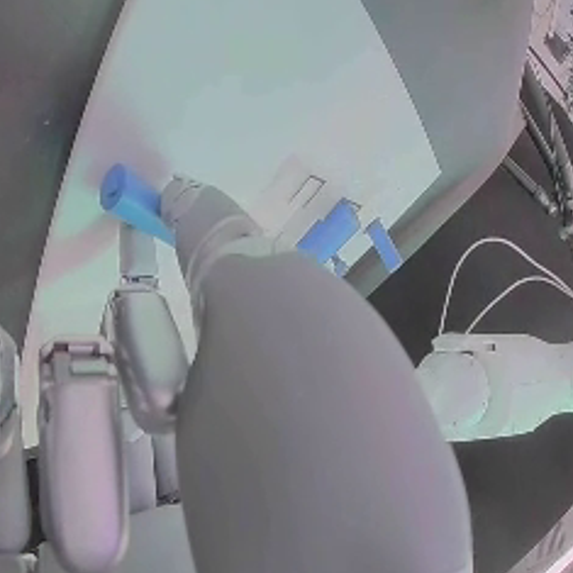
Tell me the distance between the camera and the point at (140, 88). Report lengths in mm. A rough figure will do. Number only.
92

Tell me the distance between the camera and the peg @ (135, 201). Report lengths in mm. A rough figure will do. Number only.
107

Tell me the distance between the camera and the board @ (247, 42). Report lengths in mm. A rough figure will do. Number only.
105

